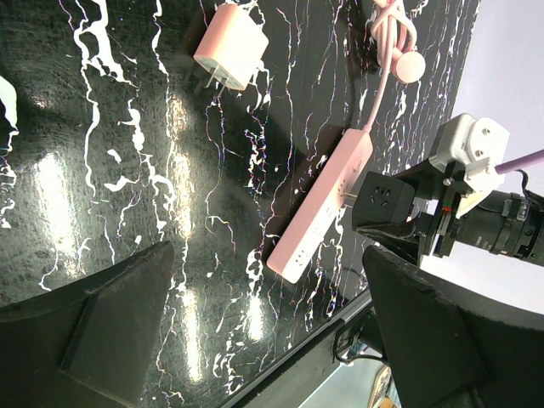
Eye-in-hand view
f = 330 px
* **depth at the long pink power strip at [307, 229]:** 374 millimetres.
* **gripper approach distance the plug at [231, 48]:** 151 millimetres.
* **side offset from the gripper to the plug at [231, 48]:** Left by 28 millimetres.
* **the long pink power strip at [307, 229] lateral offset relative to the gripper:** Right by 39 millimetres.
